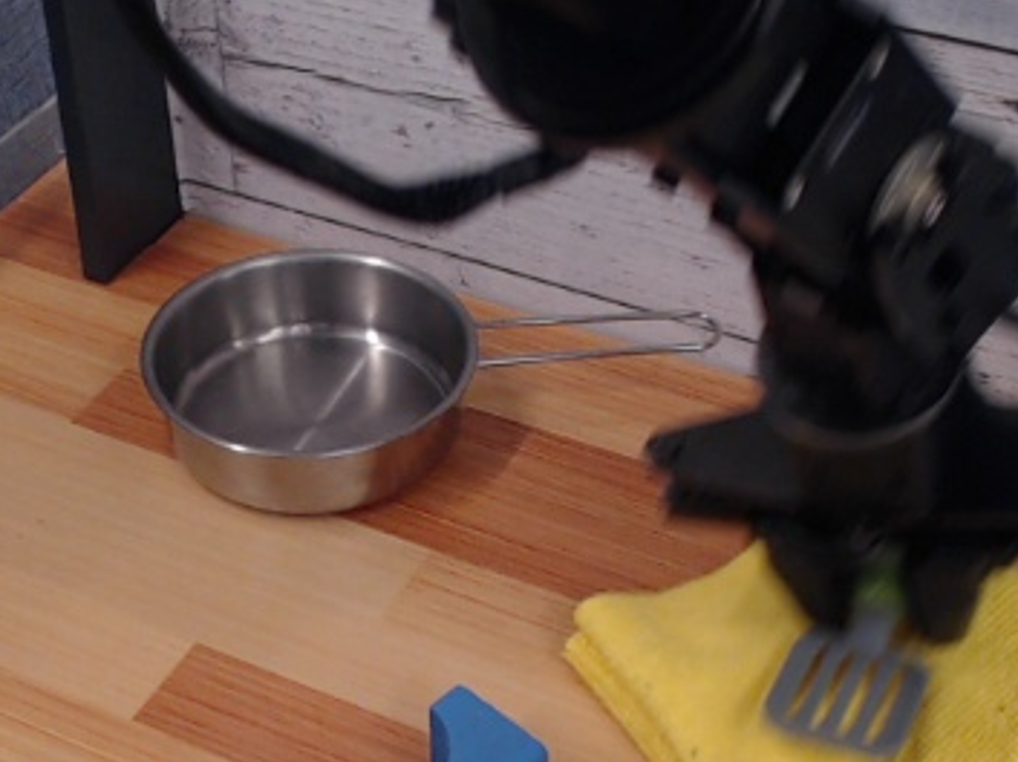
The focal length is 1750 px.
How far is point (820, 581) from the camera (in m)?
0.418
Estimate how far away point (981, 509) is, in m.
0.379
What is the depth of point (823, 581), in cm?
41.9
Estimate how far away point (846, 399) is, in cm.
34.5
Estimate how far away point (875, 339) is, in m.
0.321
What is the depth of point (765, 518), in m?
0.410
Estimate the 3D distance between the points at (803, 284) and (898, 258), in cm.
3.5
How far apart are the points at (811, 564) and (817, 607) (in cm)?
2.6
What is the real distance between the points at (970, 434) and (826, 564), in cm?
4.9
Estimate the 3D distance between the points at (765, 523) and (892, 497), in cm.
3.8
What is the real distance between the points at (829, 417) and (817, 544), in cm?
6.4
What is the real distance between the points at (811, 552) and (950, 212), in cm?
12.4
